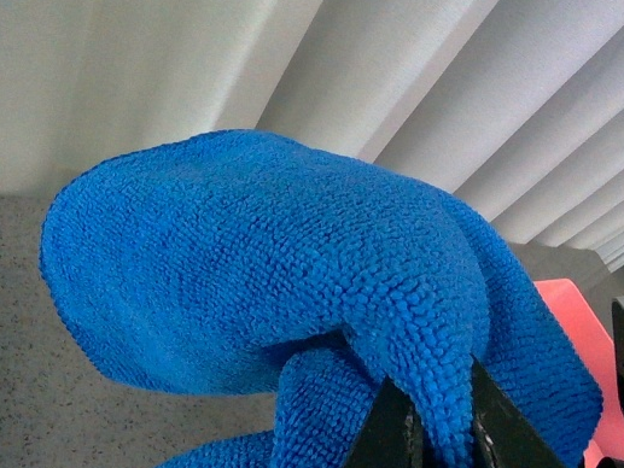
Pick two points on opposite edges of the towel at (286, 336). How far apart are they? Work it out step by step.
True size ≈ 14.6 cm
Edge pixels: (73, 336), (566, 336)
Size in pixels = 566 − 73 = 493 px
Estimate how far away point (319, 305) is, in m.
0.091
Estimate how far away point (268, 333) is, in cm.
10.1
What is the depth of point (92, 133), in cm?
43.4
